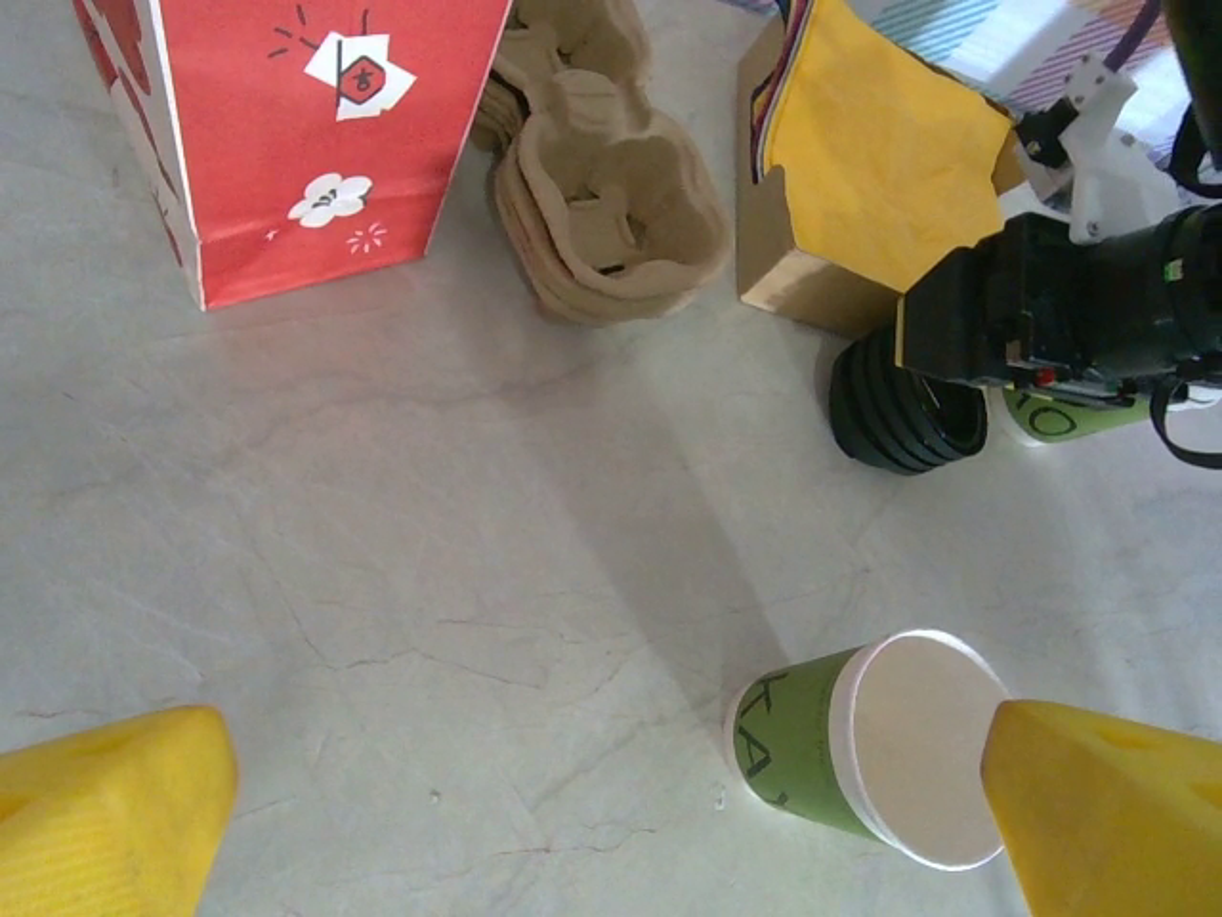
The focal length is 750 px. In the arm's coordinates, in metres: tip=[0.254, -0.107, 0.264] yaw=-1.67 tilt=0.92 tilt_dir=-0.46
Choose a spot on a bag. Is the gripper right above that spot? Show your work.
Bag: pixel (298, 128)
Going straight down, the gripper lands at: (350, 762)
Offset right in the image ≈ -0.055 m
Offset up in the image ≈ 0.205 m
Image right, in the arm's axes = (cos(yaw), sin(yaw)) = (cos(-1.67), sin(-1.67)) = (-0.099, -0.995)
Image up, in the arm's axes = (-sin(yaw), cos(yaw)) = (0.995, -0.099)
Move = offset right * image right + offset up * image up = -0.055 * (-0.099, -0.995) + 0.205 * (0.995, -0.099) = (0.209, 0.034) m
Target = tip + move = (0.254, -0.107) + (0.209, 0.034) = (0.463, -0.073) m
Distance to move = sqrt(0.209^2 + 0.034^2) = 0.212 m
Lined up (within 0.02 m)? 0.212 >= 0.02, so no
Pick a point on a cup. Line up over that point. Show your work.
Cup: pixel (888, 768)
Going straight down, the gripper lands at: (350, 762)
Offset right in the image ≈ 0.231 m
Offset up in the image ≈ -0.005 m
Image right, in the arm's axes = (cos(yaw), sin(yaw)) = (cos(-1.67), sin(-1.67)) = (-0.099, -0.995)
Image up, in the arm's axes = (-sin(yaw), cos(yaw)) = (0.995, -0.099)
Move = offset right * image right + offset up * image up = 0.231 * (-0.099, -0.995) + (-0.005) * (0.995, -0.099) = (-0.028, -0.229) m
Target = tip + move = (0.254, -0.107) + (-0.028, -0.229) = (0.226, -0.336) m
Distance to move = sqrt((-0.028)^2 + (-0.229)^2) = 0.231 m
Lined up before the move (within 0.02 m)? 0.231 >= 0.02, so no
